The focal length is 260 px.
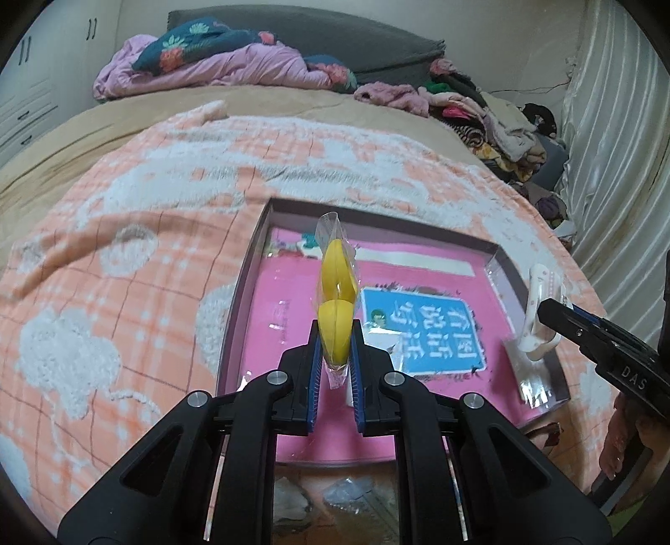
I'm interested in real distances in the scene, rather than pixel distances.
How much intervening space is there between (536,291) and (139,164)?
551 mm

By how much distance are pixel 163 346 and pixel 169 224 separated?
13.0cm

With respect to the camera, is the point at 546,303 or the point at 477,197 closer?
the point at 546,303

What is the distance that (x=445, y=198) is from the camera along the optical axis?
17.85 inches

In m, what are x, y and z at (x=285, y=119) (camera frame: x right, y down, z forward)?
(-0.128, -0.384, 0.586)

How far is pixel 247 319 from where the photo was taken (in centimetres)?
18.8

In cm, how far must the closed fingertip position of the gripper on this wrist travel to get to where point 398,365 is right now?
8.4

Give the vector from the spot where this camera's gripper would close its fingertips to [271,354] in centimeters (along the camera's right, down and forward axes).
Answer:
(-4.5, 2.9, 4.5)

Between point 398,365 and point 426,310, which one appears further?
point 426,310

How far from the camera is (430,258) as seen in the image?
29.3 cm

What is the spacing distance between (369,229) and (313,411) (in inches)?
9.18

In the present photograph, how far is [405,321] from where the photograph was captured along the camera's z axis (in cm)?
21.9

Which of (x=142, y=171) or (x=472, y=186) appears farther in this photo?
(x=472, y=186)

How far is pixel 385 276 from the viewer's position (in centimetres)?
25.5

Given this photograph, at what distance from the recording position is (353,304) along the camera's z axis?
12.1 centimetres

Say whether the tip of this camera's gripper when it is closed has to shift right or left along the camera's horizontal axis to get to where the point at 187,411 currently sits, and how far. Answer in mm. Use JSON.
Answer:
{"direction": "left", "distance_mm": 42}

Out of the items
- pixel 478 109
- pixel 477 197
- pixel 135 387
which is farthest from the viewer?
pixel 478 109

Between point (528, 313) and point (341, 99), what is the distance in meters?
1.199

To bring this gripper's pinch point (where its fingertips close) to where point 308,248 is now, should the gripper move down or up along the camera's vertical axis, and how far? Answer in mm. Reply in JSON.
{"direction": "up", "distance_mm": 54}

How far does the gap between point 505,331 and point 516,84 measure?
2.416 metres

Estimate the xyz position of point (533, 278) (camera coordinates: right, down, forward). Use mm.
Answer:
(164, 9, 166)

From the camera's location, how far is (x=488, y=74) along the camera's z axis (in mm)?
1388

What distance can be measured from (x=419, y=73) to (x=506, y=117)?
71.7cm

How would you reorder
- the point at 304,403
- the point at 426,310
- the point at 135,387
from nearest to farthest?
the point at 304,403 → the point at 135,387 → the point at 426,310

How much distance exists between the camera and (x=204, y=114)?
18.97 inches

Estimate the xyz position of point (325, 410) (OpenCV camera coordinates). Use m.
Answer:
(-0.006, 0.097, 0.156)

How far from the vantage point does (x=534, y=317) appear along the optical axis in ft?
0.490
